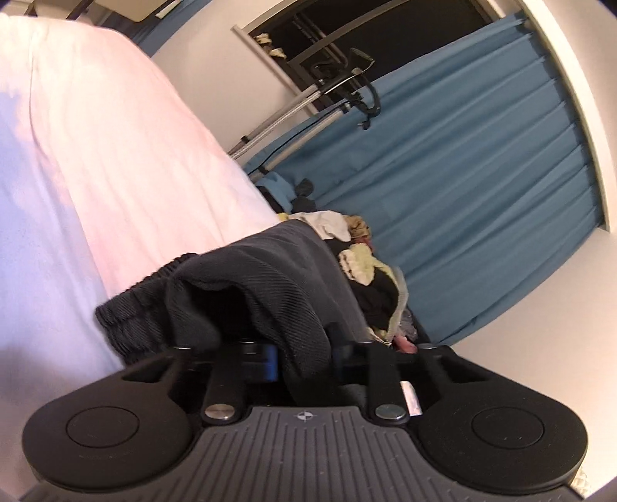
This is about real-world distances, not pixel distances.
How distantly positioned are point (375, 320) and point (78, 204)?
3.847 ft

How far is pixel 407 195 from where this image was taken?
1459mm

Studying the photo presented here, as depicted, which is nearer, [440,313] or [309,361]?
[309,361]

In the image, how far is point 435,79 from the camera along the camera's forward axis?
116.6 cm

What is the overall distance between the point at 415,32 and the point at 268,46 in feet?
2.79

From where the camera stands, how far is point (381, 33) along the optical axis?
1.22 meters

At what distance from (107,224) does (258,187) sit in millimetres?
1006

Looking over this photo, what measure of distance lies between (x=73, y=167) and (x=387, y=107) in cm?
140.5

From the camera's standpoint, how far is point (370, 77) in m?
1.33

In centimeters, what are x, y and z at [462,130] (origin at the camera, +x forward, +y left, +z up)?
(127.3, -84.7, 69.0)

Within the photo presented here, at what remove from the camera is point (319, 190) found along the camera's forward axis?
148.7cm

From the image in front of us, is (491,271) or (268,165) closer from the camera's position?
(268,165)

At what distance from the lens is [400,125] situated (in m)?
1.30

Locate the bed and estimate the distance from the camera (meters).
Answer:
(96, 162), 0.201 meters

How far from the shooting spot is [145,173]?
0.851 feet

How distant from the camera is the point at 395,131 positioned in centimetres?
131.4

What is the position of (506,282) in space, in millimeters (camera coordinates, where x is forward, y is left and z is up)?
(1617, -1378, -162)

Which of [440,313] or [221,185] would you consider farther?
[440,313]
